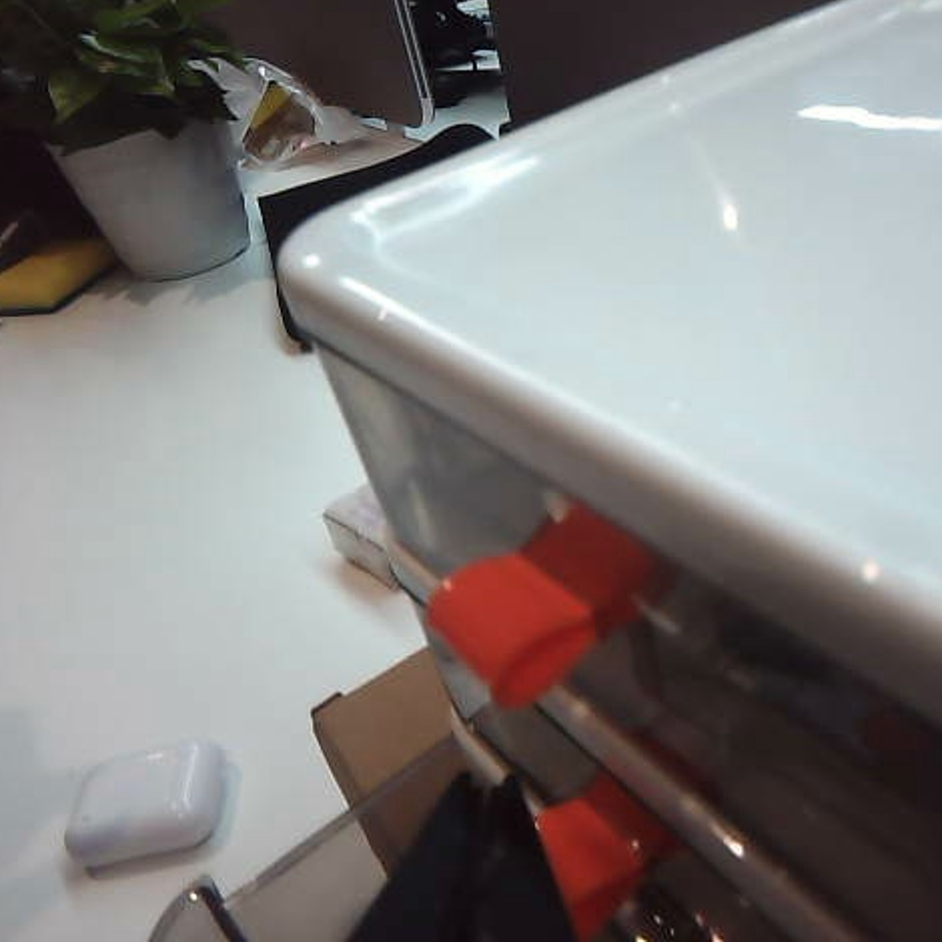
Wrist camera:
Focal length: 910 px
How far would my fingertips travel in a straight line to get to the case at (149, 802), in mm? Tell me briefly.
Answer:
The gap from the gripper tips to the case at (149, 802) is around 303 mm.
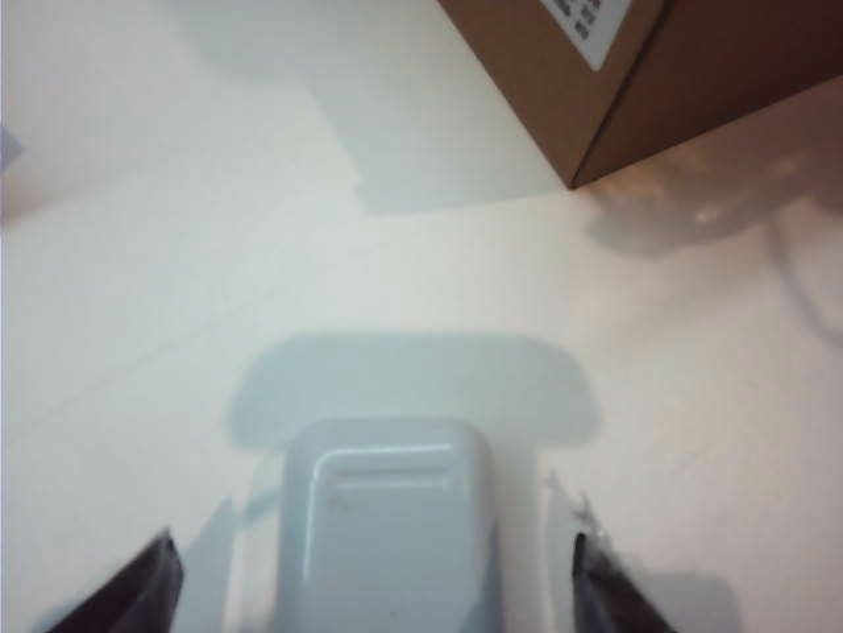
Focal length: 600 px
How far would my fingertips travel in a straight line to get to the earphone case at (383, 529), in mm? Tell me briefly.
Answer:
The gap from the gripper tips to the earphone case at (383, 529) is around 17 mm.
